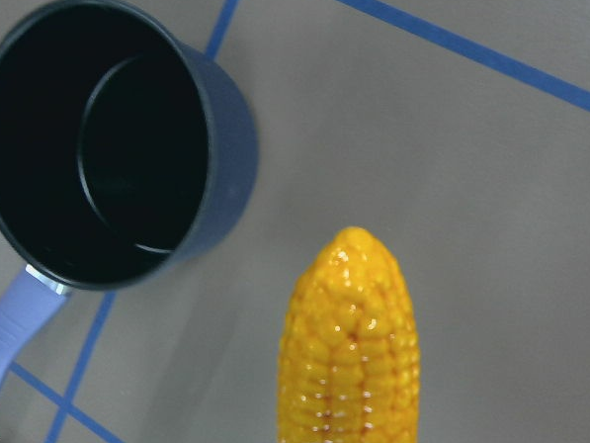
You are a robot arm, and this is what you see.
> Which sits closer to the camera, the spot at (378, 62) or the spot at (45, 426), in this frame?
spot at (378, 62)
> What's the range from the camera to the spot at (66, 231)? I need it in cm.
33.4
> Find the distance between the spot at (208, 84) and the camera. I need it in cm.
25.8
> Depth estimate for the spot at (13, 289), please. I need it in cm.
30.5
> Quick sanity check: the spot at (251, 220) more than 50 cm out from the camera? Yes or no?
No.
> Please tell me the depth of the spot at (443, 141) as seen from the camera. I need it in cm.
29.5
